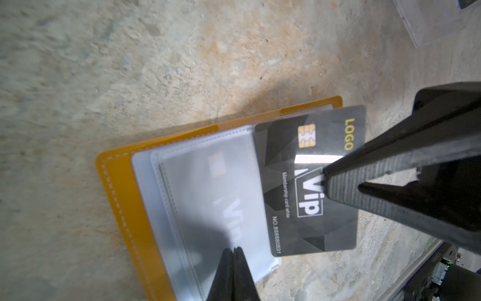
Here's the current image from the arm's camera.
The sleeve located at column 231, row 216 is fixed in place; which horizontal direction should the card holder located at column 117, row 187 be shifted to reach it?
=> right
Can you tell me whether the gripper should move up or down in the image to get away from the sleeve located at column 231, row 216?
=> down
